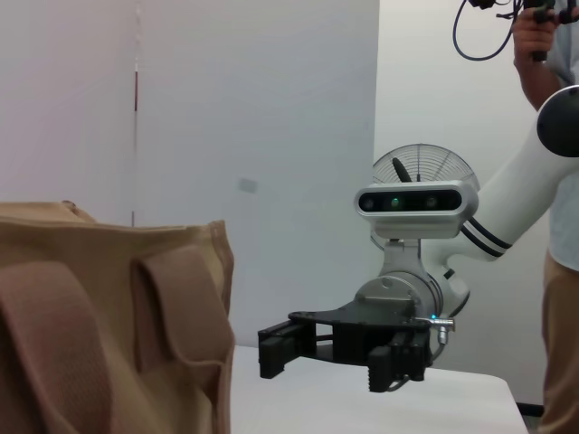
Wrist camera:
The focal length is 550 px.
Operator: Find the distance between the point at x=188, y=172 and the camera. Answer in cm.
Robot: The point at x=188, y=172 is at a depth of 97.4 cm.
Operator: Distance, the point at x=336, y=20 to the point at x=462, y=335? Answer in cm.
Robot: Measured point to point, the point at x=336, y=20 and the point at x=462, y=335 are 141.5 cm apart.
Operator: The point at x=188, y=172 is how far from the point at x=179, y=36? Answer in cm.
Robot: A string stretched from the point at x=179, y=36 to the point at x=188, y=172 would measure 23.7 cm.
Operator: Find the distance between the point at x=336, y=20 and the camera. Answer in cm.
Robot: Relative to the camera, the point at x=336, y=20 sits at a depth of 90.8 cm.
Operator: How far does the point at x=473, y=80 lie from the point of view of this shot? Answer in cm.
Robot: From where the picture was taken, the point at x=473, y=80 is about 193.7 cm away.
